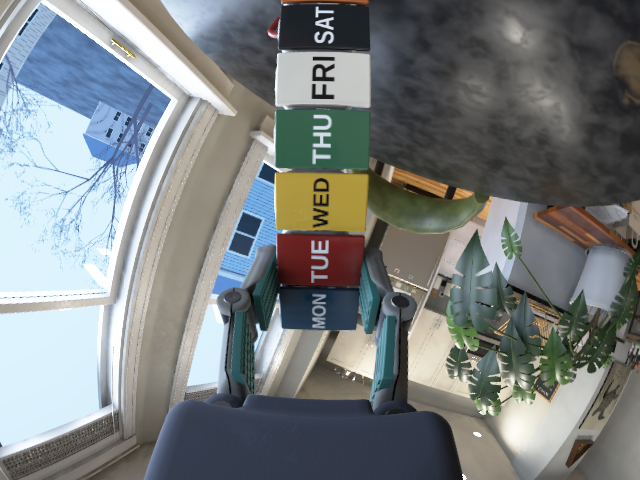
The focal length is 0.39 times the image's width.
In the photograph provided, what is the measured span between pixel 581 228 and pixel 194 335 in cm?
231.5

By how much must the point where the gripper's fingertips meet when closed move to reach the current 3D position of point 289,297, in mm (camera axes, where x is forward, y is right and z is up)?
(-2, -16, -11)

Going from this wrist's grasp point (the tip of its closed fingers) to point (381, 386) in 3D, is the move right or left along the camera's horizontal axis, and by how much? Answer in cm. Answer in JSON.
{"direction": "right", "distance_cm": 2.1}

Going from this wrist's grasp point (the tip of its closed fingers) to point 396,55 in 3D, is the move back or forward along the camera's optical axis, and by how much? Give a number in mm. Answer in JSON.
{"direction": "forward", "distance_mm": 176}

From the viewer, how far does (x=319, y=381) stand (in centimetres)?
315.5

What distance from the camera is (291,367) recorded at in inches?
85.52

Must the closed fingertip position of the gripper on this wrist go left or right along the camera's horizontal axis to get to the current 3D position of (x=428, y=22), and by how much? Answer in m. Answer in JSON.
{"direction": "right", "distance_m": 0.143}

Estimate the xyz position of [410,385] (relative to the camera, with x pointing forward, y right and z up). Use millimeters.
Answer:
(3329, 1425, -2291)

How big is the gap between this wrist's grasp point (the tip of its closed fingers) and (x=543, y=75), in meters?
0.389

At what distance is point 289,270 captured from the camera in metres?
0.128

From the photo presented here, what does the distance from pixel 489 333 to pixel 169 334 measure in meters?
4.060

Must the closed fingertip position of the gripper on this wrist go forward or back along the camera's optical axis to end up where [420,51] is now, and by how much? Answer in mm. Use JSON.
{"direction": "forward", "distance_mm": 145}

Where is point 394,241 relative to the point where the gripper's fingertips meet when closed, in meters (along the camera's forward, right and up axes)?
(2.694, 0.864, 0.003)

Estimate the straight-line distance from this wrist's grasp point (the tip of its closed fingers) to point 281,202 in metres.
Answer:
0.045

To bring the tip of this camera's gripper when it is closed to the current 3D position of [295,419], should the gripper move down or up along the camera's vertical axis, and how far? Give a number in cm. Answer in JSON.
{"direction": "down", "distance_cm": 2.0}

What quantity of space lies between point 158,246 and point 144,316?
36.0 centimetres

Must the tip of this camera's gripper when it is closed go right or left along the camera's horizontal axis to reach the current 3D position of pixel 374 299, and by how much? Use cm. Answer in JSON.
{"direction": "right", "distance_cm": 2.4}

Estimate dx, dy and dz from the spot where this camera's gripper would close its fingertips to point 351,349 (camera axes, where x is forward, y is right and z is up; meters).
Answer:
(2.770, 0.392, -1.338)

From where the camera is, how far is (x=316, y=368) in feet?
11.540

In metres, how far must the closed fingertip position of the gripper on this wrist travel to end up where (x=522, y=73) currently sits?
0.382
